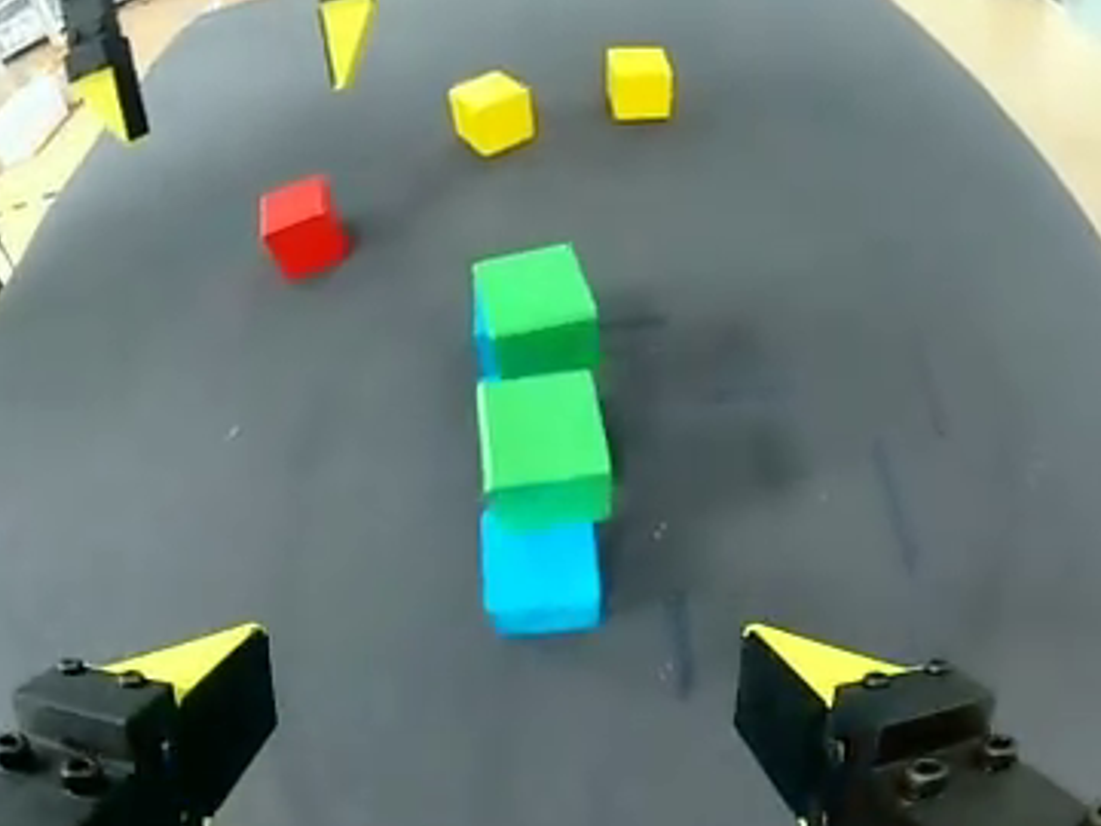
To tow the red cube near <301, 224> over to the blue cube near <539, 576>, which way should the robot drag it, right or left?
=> right
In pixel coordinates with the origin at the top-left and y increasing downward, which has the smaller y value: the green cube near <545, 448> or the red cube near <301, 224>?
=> the red cube
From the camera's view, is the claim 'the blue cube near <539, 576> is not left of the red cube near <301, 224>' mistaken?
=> no
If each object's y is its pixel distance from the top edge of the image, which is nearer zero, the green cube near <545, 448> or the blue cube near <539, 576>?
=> the green cube
